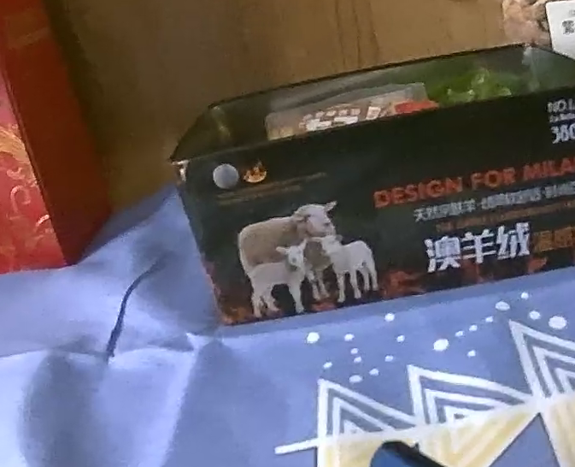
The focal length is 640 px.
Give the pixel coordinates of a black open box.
(411,218)

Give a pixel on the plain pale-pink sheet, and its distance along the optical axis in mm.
I'd need a view that shows the plain pale-pink sheet, and this one doesn't.

